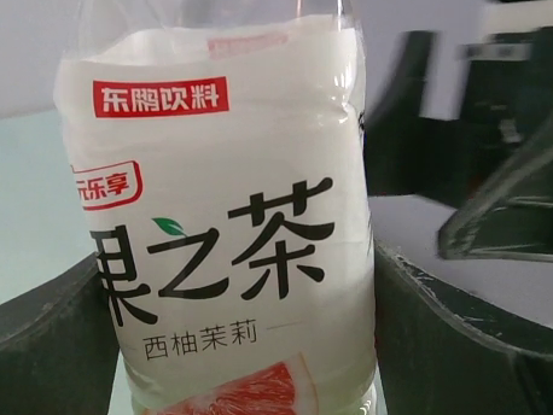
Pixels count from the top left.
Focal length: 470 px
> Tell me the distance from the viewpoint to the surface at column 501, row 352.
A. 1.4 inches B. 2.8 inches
B.
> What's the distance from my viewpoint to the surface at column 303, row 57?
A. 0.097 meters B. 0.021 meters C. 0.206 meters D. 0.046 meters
A.
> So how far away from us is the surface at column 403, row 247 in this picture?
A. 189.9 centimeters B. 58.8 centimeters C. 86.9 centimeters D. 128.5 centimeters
C.
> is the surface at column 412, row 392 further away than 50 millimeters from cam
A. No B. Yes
B.
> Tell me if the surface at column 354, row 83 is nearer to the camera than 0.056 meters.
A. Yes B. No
B.
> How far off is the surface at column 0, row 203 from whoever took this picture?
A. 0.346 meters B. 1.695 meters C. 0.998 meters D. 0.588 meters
D.
